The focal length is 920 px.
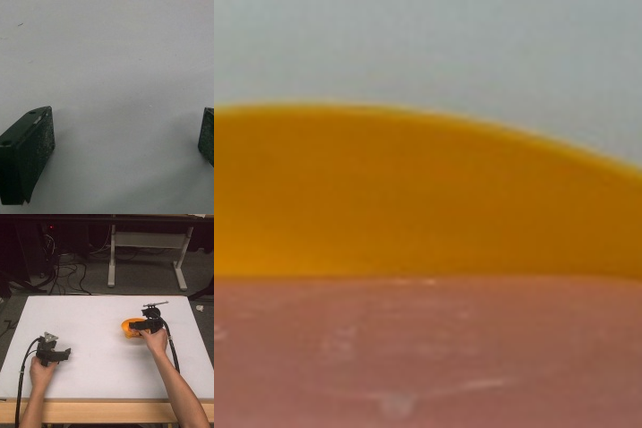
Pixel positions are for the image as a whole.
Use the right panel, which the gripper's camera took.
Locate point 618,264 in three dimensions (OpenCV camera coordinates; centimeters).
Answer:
(2.4, 0.7, 12.2)

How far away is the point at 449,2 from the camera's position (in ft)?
0.673

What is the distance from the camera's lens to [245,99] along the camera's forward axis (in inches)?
7.81

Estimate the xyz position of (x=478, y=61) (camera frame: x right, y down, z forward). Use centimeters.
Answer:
(1.0, -3.1, 19.8)

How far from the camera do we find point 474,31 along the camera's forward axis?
201 mm

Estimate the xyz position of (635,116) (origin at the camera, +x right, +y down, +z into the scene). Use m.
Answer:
(0.040, -0.019, 0.189)

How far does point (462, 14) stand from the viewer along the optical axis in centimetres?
20.3

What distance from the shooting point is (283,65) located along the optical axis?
202 millimetres

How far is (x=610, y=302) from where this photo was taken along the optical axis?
0.113 m

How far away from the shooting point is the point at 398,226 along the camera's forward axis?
0.133 m

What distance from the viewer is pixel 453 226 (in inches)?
5.17

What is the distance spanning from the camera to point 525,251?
0.426 ft
